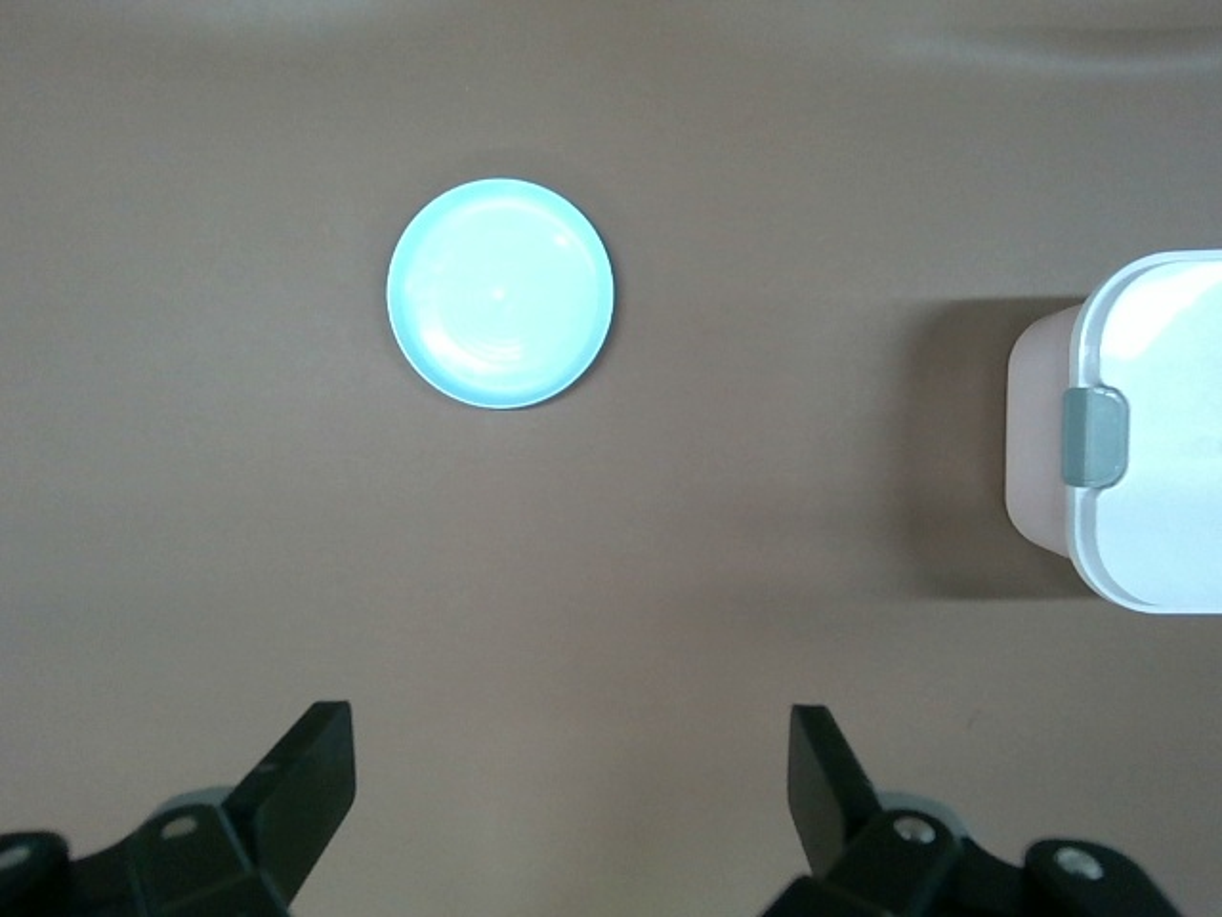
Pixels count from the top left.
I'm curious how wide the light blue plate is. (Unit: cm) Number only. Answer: 18.4
